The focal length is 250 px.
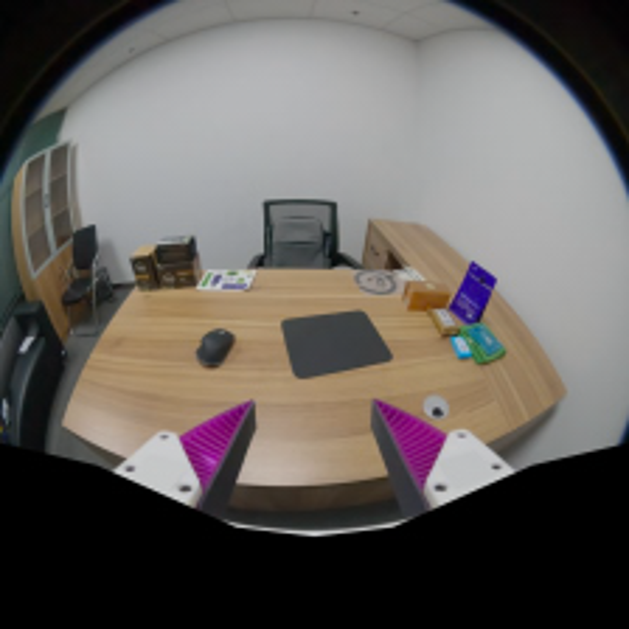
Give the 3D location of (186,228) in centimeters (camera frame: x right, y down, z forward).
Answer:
(-110.0, -72.6, 181.8)

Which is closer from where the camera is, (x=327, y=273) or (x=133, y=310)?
(x=133, y=310)

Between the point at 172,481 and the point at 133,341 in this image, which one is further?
the point at 133,341

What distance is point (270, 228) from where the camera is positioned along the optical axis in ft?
4.032

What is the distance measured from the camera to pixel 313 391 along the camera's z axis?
0.513 metres

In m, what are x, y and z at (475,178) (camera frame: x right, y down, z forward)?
(0.928, -0.779, 1.016)

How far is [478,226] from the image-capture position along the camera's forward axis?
1093mm

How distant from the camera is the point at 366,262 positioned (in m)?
1.658

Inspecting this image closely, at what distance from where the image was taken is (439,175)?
137.7 cm

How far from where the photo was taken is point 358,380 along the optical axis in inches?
21.42

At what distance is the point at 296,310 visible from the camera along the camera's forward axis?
0.735m

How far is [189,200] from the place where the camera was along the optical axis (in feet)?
5.501

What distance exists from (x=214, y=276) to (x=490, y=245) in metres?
1.335

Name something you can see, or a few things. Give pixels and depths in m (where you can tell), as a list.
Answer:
- black office chair (296, 234): 1.232 m
- purple screen (473, 287): 0.700 m
- wooden desk (169, 394): 0.460 m
- teal box (478, 343): 0.629 m
- dark mouse (214, 346): 0.538 m
- shelf (46, 212)

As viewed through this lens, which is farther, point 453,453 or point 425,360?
point 425,360

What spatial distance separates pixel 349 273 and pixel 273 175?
1.245 m

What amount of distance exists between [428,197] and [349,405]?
1730mm

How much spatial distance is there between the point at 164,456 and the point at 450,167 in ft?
5.979
